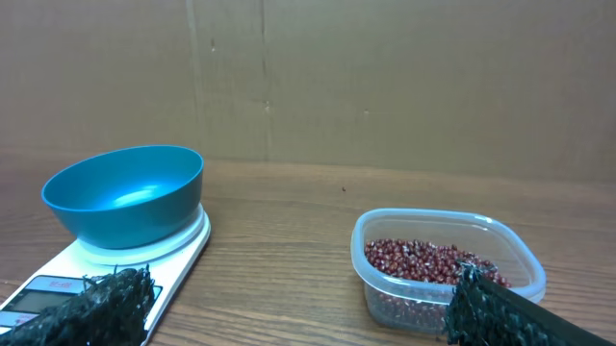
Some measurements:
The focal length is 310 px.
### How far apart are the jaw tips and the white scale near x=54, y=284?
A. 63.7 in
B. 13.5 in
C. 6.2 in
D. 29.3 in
B

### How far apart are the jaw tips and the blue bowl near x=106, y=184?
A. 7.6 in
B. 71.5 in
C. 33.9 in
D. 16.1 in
D

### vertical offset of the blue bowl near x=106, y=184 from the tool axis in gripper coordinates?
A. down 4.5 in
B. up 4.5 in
A

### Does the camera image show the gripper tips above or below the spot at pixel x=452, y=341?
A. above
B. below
A

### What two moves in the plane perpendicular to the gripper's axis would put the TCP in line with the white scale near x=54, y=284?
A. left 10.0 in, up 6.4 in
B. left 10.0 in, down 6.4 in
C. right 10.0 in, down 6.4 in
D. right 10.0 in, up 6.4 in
B

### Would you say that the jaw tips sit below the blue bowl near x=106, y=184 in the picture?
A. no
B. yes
B

